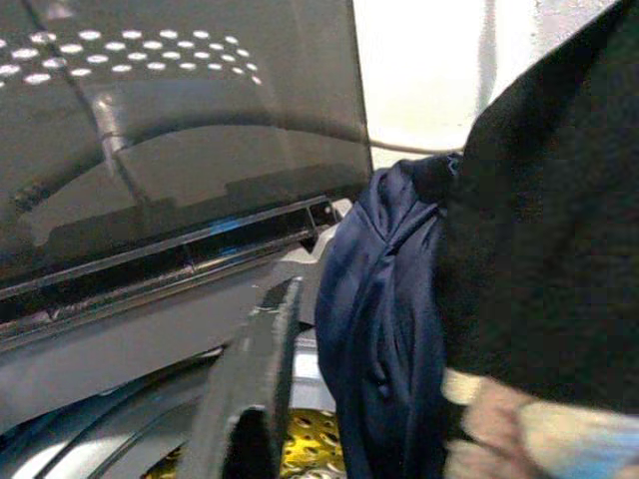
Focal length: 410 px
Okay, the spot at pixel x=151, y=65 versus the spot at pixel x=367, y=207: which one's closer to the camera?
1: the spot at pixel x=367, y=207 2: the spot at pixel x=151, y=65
2
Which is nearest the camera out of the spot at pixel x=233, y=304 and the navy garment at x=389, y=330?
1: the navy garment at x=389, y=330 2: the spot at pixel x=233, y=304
1
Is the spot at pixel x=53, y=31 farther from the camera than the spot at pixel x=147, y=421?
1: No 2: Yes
1
